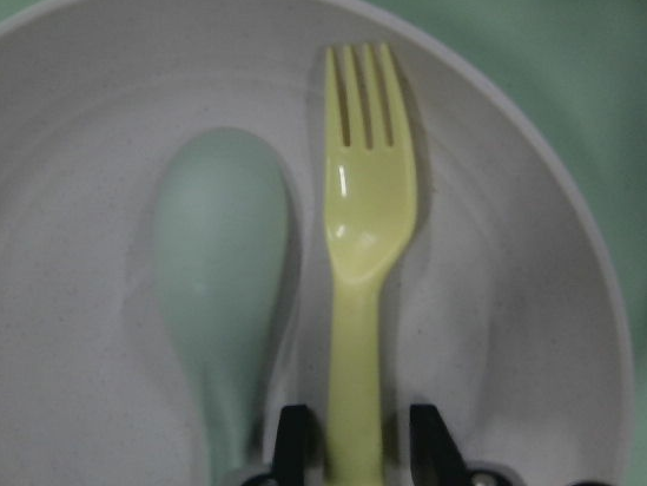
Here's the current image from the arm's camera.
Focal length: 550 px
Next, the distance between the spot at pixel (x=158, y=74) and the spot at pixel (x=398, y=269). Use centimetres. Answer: Roughly 8.1 cm
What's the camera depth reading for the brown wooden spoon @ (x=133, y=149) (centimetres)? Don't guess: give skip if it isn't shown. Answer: skip
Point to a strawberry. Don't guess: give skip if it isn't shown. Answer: skip
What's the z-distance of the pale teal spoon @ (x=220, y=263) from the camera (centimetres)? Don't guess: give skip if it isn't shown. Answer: Roughly 14.5 cm
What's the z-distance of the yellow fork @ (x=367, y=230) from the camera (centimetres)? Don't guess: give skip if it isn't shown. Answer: Roughly 14.0 cm
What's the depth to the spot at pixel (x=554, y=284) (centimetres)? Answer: Roughly 13.4 cm
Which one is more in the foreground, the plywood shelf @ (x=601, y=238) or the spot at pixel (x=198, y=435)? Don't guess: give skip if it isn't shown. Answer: skip
